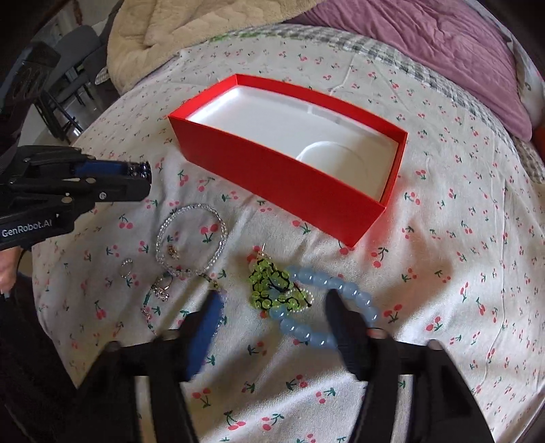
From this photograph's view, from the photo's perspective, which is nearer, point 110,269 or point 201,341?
point 201,341

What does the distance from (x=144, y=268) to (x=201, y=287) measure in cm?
5.5

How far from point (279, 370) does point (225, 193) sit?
138 millimetres

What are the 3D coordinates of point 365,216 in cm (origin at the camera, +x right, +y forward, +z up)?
(5.4, 11.5, 1.4)

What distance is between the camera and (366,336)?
0.243ft

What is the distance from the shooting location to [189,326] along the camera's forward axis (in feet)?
0.264

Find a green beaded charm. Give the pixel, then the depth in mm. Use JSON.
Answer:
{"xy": [268, 283], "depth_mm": 139}

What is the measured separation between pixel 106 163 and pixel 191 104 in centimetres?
9.0

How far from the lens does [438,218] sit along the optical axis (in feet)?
0.504

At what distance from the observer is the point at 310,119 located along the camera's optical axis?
156 mm

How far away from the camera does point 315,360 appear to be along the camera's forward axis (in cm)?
11.7

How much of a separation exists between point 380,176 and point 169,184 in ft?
0.586

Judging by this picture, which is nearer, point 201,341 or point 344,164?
point 201,341

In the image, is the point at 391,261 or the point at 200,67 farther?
the point at 200,67

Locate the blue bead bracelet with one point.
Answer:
(326,306)

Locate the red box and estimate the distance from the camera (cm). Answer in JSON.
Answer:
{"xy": [282, 177], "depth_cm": 12.8}

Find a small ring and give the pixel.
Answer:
(125, 268)

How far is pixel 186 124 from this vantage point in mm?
135

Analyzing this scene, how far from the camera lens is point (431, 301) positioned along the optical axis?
0.113 metres

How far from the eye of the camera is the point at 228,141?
0.413 feet

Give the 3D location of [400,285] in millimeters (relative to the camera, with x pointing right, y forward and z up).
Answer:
(94, 133, -34)

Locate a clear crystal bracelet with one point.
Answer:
(191,238)
